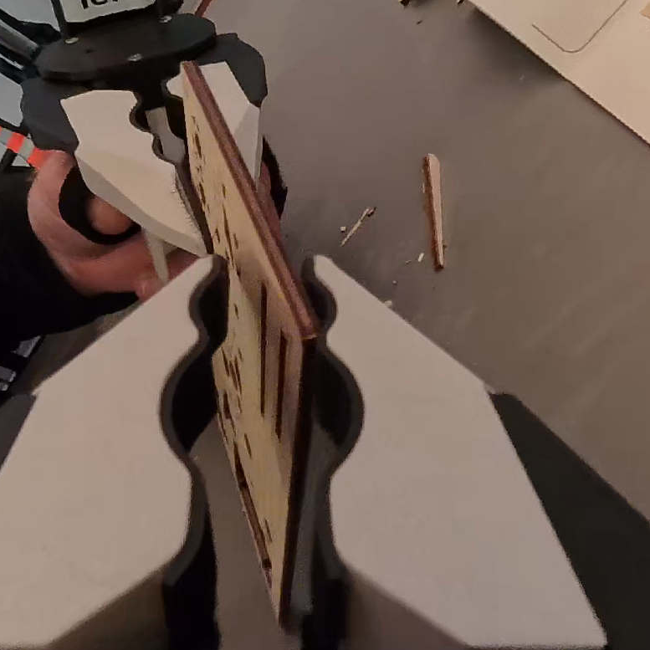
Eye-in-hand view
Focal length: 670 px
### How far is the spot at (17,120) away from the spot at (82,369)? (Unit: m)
roughly 4.532m

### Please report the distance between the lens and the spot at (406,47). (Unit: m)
roughly 0.334m

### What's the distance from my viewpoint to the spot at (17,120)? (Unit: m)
roughly 4.014m

